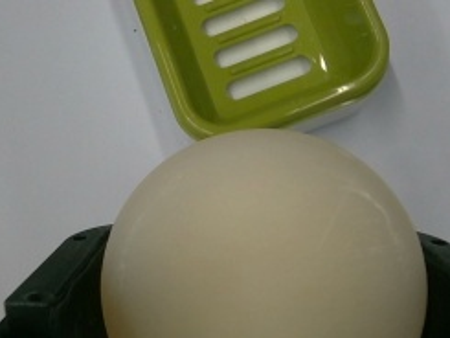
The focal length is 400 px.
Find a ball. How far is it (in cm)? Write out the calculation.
Position in the image: (265, 274)
Edges: (101, 285), (425, 285)
Size in the image = 425 − 101 = 324 px
True size ≈ 6.2 cm
Distance = focal length × true size / size in the image = 400 × 6.2 / 324 = 7.7 cm
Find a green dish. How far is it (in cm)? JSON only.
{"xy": [316, 41], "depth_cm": 19.0}
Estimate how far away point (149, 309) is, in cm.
7.5
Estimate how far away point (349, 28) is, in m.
0.174
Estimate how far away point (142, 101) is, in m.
0.205
